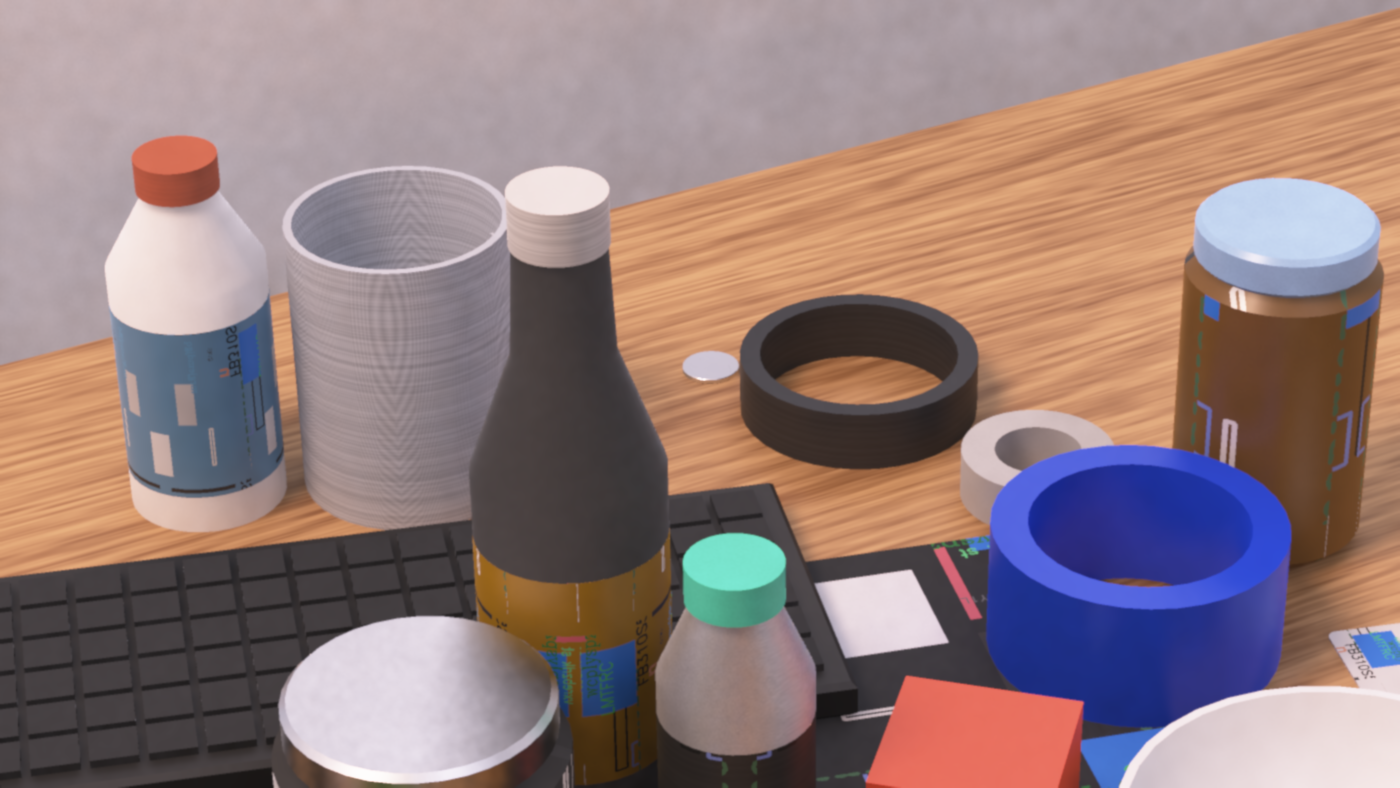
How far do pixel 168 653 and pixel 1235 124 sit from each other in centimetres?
59.3

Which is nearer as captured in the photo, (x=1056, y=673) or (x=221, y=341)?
(x=1056, y=673)

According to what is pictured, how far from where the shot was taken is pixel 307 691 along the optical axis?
3.276 ft

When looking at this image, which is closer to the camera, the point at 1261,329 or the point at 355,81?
the point at 1261,329

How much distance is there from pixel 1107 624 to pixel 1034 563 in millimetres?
34

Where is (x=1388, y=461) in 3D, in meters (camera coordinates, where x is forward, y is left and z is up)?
(1.286, -0.258, -0.025)

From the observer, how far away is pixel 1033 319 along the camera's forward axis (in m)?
1.38

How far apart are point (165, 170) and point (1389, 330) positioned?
496 mm

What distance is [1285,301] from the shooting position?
116.6 cm

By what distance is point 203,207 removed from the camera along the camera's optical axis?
1.21 metres

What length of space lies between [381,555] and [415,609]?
37mm

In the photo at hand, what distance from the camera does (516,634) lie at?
1.03 meters

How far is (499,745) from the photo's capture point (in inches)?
38.38

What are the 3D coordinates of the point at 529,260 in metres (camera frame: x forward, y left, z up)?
(0.982, 0.049, 0.038)

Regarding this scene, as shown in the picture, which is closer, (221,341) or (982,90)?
(221,341)

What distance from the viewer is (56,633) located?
1.17m

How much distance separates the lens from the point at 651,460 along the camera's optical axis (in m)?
1.02
